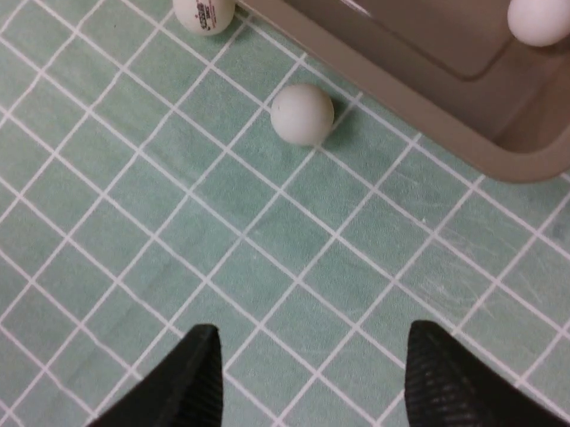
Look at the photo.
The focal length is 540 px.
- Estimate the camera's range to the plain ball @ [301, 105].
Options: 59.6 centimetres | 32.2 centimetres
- 32.2 centimetres
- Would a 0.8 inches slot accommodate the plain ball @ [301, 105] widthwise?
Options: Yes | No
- No
